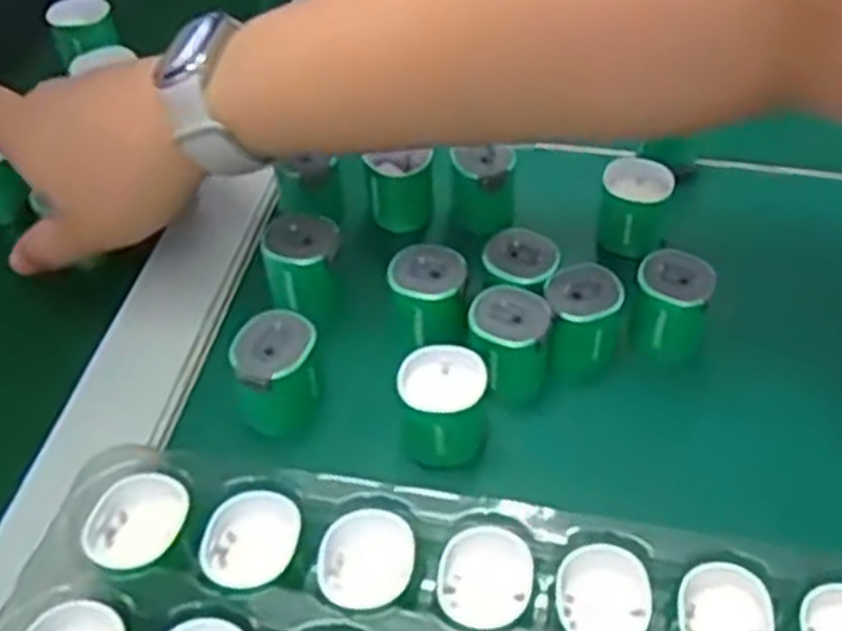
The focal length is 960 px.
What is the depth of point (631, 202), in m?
0.41
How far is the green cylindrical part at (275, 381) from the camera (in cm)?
35.0
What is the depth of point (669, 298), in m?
0.36
